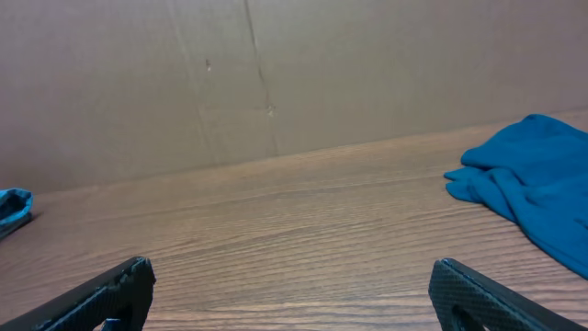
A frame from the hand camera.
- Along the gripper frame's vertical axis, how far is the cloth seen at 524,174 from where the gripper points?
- Move the gripper 10.0 cm down.
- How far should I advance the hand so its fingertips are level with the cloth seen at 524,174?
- Estimated 27.3 cm.
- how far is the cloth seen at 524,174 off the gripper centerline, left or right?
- About 30.0 cm right, I think.
